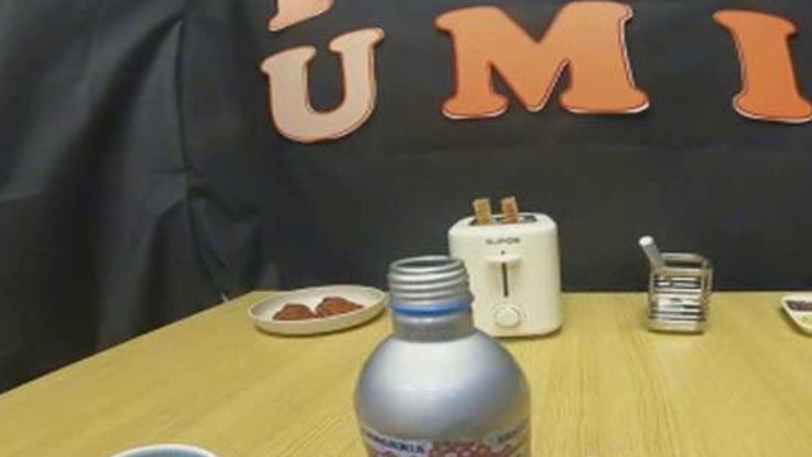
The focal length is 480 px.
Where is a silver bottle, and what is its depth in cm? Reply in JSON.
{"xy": [444, 433], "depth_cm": 16.8}
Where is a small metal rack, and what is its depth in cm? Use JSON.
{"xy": [677, 289], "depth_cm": 58.1}
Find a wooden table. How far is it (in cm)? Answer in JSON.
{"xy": [791, 450], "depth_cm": 28.2}
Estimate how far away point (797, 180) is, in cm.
69.9
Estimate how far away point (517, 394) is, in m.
0.182
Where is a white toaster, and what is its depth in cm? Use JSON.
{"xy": [504, 271], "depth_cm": 62.5}
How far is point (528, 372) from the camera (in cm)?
51.1
